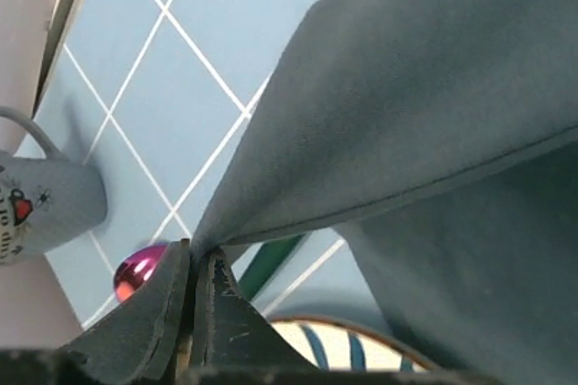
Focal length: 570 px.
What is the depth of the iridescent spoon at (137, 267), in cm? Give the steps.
True span: about 4.2 cm
Edge pixels: (115, 290), (163, 242)
Apparent span = sqrt((163 - 115)^2 + (290 - 242)^2) = 68 px
Distance = focal length * true span / apparent span = 570 * 4.2 / 68 = 35.2 cm
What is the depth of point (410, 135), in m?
0.193
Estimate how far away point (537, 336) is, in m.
0.207
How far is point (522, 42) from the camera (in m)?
0.187
